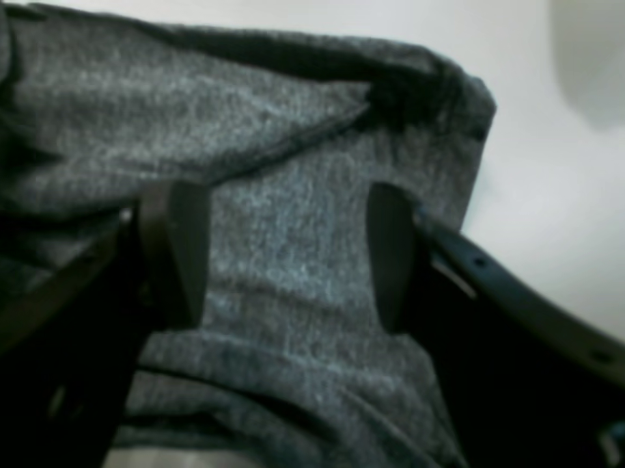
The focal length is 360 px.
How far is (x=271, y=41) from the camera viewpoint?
15.4 cm

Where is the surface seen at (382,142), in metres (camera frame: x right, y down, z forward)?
(0.032, -0.043, 0.168)

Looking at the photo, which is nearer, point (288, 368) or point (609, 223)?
point (288, 368)

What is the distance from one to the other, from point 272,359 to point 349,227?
6.2 centimetres

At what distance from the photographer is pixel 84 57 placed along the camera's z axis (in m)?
0.142

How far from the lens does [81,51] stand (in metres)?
0.142

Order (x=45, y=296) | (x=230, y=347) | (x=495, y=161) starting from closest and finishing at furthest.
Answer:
(x=45, y=296), (x=230, y=347), (x=495, y=161)

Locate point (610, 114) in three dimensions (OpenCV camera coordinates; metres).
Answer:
(0.186, -0.075, 0.234)

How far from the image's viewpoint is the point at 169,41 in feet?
0.510

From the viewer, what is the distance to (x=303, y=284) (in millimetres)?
142

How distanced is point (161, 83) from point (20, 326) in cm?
12.0

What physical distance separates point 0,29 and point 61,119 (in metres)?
0.048

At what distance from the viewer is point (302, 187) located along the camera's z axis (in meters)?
0.153

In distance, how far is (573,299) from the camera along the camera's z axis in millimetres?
196

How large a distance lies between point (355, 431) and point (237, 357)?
0.165 feet

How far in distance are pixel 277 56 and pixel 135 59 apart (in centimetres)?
6.1

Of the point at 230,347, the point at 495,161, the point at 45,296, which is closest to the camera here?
the point at 45,296

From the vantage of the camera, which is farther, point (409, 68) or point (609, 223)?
point (609, 223)

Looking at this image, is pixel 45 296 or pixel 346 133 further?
pixel 346 133

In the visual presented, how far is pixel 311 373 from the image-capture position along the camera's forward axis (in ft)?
0.437

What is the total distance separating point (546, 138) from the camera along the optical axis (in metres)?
0.216

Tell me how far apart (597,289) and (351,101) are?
0.550ft

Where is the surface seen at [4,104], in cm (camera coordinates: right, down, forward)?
(-12.1, -5.1, 13.1)
